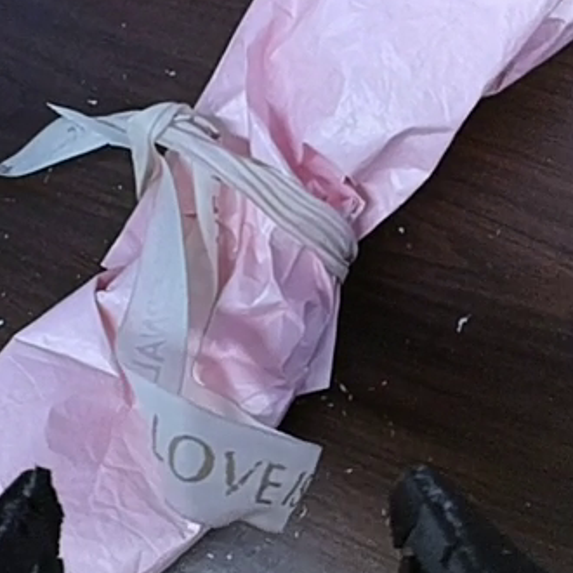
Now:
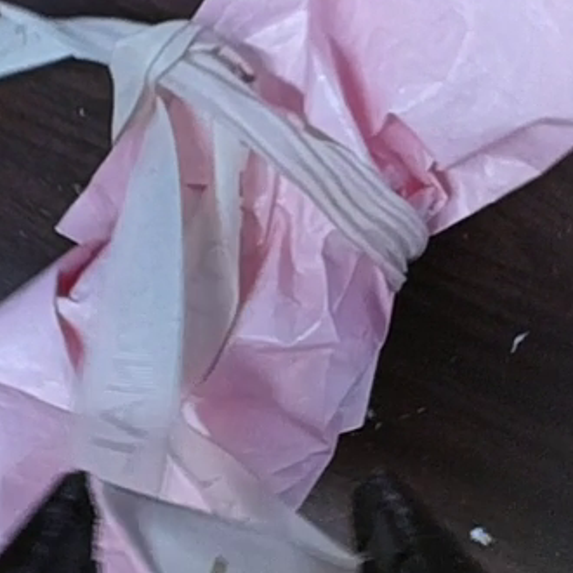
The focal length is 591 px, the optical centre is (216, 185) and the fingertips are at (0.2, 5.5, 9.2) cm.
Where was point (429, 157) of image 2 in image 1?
[341, 173]
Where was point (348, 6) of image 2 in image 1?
[280, 81]
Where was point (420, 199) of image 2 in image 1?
[344, 206]
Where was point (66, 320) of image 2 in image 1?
[102, 306]
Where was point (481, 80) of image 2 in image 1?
[358, 111]
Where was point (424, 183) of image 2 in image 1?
[346, 195]
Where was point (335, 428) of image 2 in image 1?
[294, 371]
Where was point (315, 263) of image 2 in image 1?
[267, 252]
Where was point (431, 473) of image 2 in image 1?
[399, 435]
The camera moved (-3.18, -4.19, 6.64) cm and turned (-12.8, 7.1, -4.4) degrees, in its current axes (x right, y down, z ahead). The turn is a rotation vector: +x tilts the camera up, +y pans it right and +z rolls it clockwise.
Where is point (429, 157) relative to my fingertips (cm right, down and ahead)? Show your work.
Match in image 1: (341, 173)
Lens distortion: small
Corrected for the turn = (341, 173) rotated by (12.8, -7.1, 4.4) degrees = (274, 47)
Parallax in x = 274 - 429 = -155 px
Pixels from centre = 274 - 216 = 58 px
Depth = (focal length × move right - pixels from centre × move ahead) / parallax = (591 × (-3.18) - 58 × 6.64) / (-155) = (-1879.38 - 385.12) / (-155) = -2264.5 / (-155) = 14.6 cm
Right of the camera ≈ 5.5 cm
Down from the camera ≈ -0.7 cm
From the fingertips = (right, down, depth) - fingertips = (5.5, -0.7, 14.6) - (0.2, 5.5, 9.2) = (5.3, -6.2, 5.4) cm
Between the fingers? no
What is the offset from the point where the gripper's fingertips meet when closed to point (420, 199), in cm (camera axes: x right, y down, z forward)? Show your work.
Match in image 1: (344, 206)
Lens distortion: small
Corrected for the turn = (344, 206) rotated by (12.8, -7.1, 4.4) degrees = (273, 80)
Parallax in x = 273 - 420 = -147 px
Pixels from centre = 273 - 216 = 57 px
Depth = (focal length × move right - pixels from centre × move ahead) / parallax = (591 × (-3.18) - 57 × 6.64) / (-147) = (-1879.38 - 378.48) / (-147) = -2257.86 / (-147) = 15.4 cm
Right of the camera ≈ 5.5 cm
Down from the camera ≈ 0.4 cm
From the fingertips = (right, down, depth) - fingertips = (5.5, 0.4, 15.4) - (0.2, 5.5, 9.2) = (5.3, -5.1, 6.2) cm
Between the fingers? no
